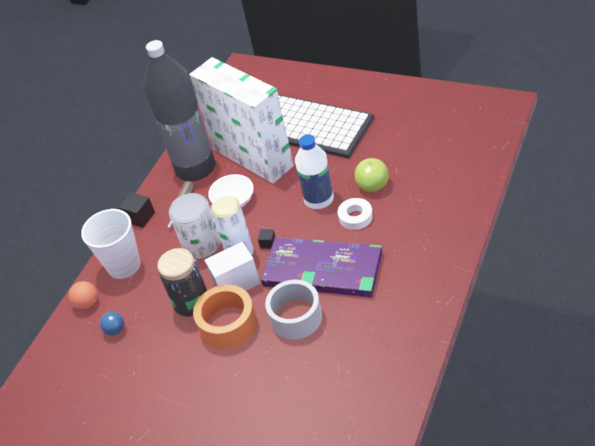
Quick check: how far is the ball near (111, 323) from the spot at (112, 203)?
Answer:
1.60m.
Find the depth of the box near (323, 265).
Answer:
1.56m.
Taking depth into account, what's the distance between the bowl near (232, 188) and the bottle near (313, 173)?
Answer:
0.21m.
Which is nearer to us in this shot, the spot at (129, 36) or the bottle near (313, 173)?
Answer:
The bottle near (313, 173).
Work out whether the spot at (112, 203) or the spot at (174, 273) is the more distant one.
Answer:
The spot at (112, 203).
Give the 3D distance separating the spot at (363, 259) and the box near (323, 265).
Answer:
0.07m.
